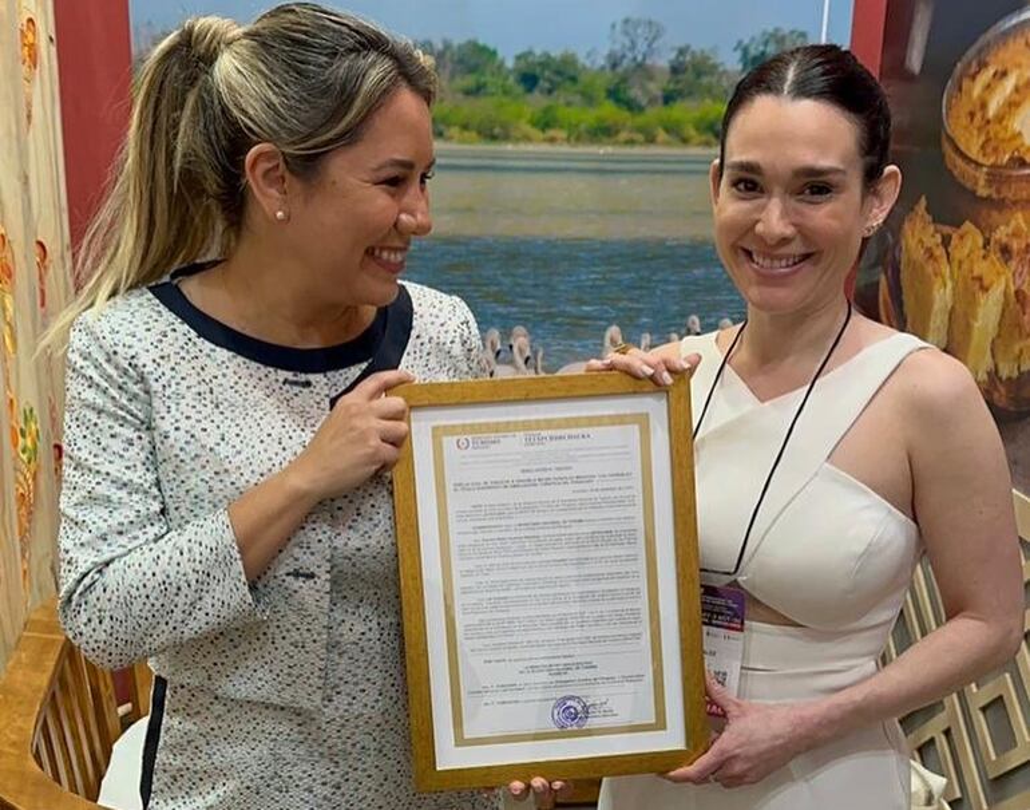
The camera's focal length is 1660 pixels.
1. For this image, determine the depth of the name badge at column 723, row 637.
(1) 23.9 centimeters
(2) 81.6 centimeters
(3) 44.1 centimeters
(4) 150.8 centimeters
(4)
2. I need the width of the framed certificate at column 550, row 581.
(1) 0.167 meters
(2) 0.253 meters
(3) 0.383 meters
(2)
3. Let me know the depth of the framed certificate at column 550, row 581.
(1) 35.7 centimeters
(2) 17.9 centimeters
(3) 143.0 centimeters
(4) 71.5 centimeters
(3)
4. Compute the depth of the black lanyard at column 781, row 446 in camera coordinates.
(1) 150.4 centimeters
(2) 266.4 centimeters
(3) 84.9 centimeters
(1)
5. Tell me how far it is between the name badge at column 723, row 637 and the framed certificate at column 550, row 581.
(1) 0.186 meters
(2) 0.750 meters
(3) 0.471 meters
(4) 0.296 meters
(1)
